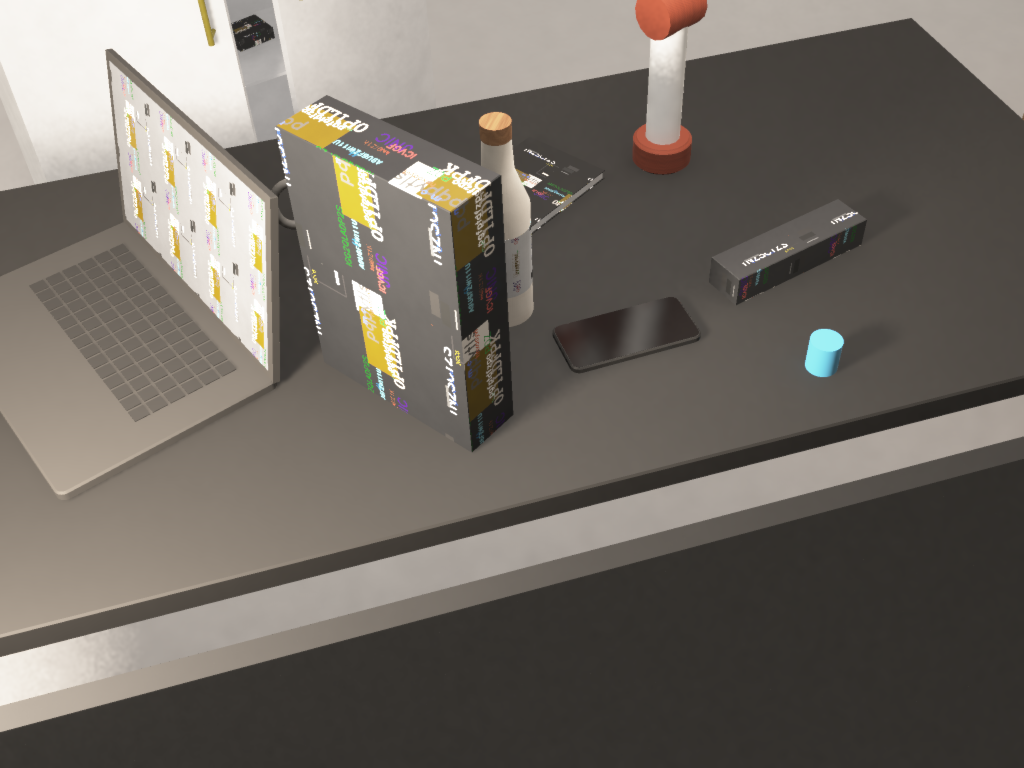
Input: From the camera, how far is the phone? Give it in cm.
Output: roughly 119.9 cm
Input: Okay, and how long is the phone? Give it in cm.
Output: roughly 14.2 cm
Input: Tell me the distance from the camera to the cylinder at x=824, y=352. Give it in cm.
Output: roughly 113.5 cm
